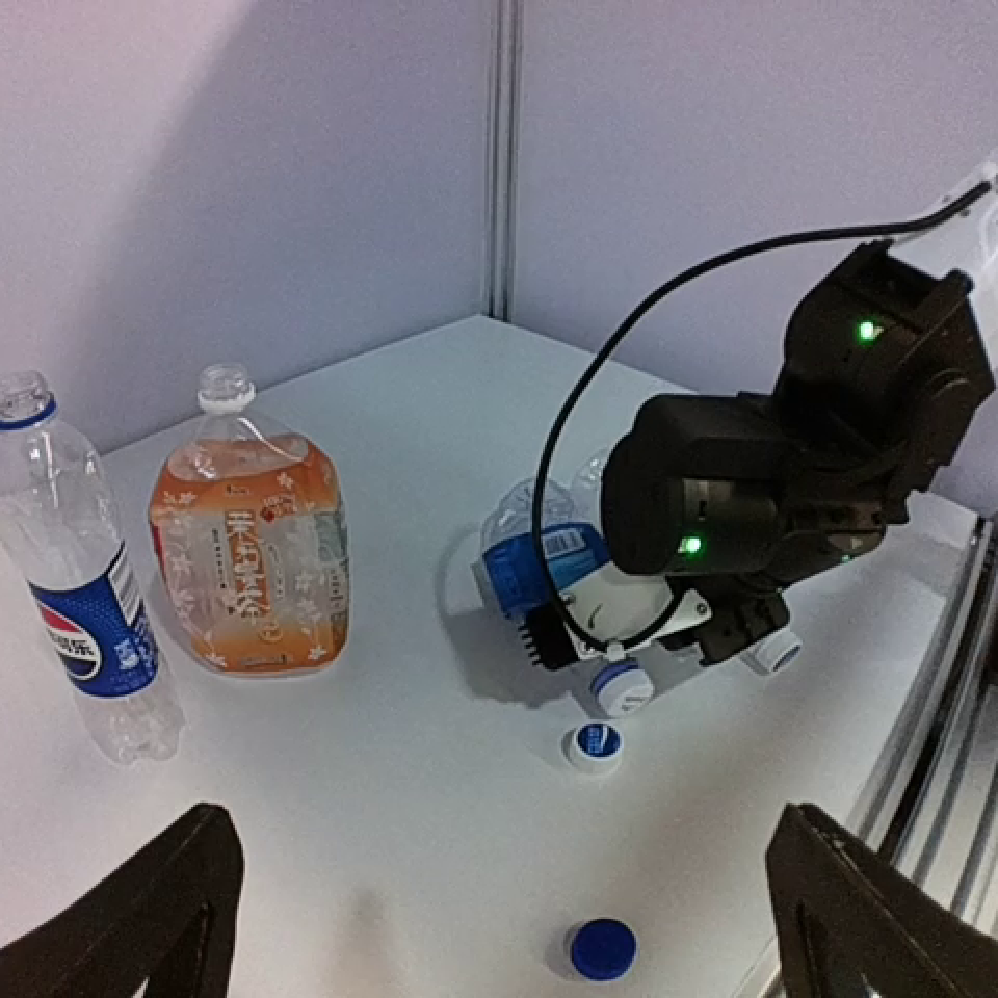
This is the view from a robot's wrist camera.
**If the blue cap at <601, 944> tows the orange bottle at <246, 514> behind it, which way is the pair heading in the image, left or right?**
right

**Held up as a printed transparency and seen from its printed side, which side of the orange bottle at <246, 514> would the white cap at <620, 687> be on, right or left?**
right

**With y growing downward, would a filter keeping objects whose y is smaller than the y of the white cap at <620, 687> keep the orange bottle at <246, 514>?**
yes

